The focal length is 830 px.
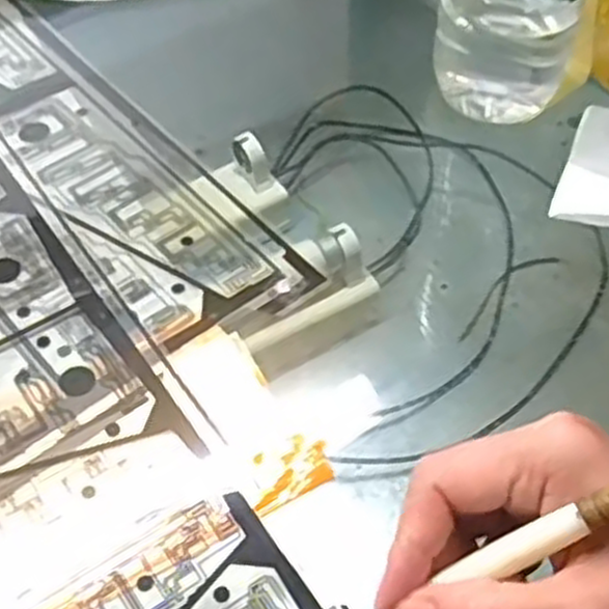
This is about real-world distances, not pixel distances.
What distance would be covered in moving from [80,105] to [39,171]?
4.6 centimetres

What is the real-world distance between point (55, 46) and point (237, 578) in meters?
0.300

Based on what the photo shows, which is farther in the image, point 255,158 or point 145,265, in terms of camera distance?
point 255,158

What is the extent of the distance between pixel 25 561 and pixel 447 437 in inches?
11.23

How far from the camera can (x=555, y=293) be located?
0.561 metres

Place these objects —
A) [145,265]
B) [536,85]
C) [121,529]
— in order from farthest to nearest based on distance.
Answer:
[536,85]
[145,265]
[121,529]

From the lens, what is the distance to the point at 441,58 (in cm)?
40.8

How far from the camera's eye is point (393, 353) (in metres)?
0.545

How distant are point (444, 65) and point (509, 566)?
26.2cm

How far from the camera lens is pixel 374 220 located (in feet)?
1.968

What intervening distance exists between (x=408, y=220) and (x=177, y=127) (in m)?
0.197

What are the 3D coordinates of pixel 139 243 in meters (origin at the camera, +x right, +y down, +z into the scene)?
(-0.069, -0.025, 0.364)

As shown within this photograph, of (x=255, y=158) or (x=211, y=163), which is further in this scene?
(x=211, y=163)

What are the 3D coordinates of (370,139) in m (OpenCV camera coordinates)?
(0.051, -0.120, 0.627)

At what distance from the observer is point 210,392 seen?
314 millimetres

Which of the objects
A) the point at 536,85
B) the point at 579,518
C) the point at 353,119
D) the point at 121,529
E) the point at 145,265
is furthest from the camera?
the point at 353,119

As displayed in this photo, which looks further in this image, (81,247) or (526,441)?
(81,247)

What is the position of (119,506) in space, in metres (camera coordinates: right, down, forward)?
(-0.063, 0.071, 0.288)

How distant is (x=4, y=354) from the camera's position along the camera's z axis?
0.330m

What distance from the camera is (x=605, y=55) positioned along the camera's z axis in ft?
1.372

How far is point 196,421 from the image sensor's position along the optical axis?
0.307 meters

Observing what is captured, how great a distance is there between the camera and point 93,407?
313mm

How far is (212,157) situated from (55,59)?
23.2cm
